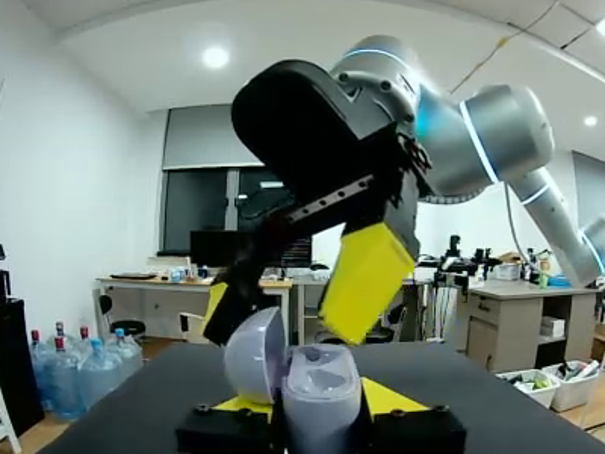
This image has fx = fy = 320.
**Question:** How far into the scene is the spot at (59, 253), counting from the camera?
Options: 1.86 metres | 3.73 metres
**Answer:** 1.86 metres

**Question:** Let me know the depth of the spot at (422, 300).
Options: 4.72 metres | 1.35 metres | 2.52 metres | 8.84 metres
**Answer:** 2.52 metres

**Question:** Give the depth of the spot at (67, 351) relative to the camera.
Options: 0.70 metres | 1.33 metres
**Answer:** 1.33 metres

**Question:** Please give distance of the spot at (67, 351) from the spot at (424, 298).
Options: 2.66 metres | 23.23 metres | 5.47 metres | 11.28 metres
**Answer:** 2.66 metres

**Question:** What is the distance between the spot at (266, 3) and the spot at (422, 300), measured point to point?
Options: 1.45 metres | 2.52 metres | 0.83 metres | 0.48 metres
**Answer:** 2.52 metres

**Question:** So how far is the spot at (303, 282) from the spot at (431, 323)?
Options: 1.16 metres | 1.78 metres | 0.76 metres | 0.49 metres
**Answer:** 1.16 metres

